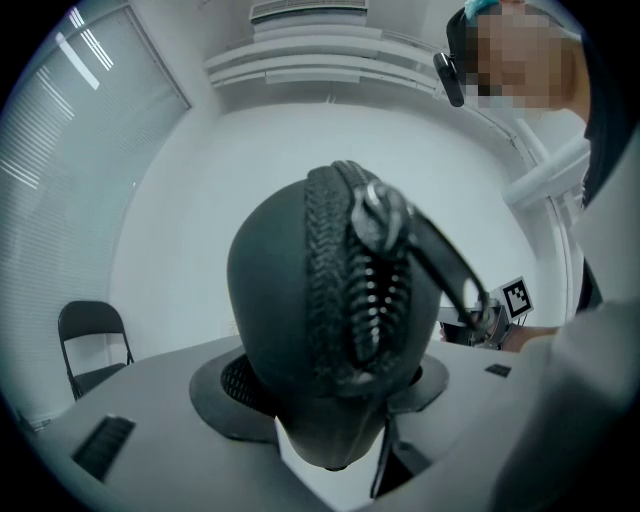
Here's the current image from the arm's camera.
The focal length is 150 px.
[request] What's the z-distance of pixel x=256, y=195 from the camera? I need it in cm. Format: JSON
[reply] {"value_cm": 80.1}
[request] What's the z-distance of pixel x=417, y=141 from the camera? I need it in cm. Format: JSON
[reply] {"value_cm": 89.0}
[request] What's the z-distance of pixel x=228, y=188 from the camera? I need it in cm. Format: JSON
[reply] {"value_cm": 82.5}
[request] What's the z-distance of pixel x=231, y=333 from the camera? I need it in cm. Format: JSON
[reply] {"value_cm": 55.7}
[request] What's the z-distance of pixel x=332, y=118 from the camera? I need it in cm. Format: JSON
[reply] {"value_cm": 96.3}
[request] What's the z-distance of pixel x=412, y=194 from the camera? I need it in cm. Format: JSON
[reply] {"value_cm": 77.2}
